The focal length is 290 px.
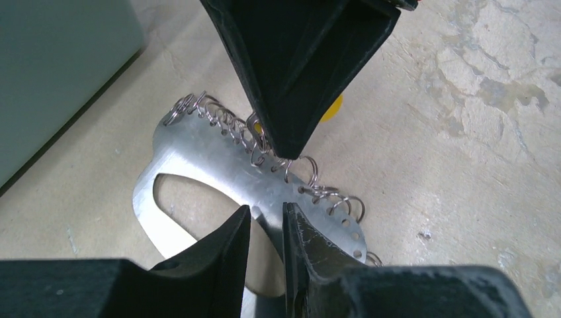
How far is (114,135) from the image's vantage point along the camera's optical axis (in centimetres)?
19.5

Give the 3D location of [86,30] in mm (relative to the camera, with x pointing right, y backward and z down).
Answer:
(-122, -172, -80)

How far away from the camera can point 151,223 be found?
171mm

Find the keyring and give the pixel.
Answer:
[230,122]

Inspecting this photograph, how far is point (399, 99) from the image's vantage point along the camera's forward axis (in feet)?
0.670

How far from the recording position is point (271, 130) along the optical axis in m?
0.131

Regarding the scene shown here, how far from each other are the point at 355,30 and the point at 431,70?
136 mm

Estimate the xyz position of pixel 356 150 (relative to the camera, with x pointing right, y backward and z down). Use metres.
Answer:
(0.047, -0.189, -0.008)

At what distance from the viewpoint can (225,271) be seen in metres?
0.068

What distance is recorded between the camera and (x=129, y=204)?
0.176 metres

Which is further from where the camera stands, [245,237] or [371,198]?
[371,198]

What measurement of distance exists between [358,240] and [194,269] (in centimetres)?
11.0

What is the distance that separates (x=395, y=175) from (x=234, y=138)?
10.8cm

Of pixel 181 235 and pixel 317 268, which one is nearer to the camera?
pixel 317 268

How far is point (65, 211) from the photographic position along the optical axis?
174 millimetres

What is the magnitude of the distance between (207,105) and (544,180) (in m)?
0.228

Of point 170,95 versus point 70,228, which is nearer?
point 70,228

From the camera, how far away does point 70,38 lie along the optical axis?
0.542 ft
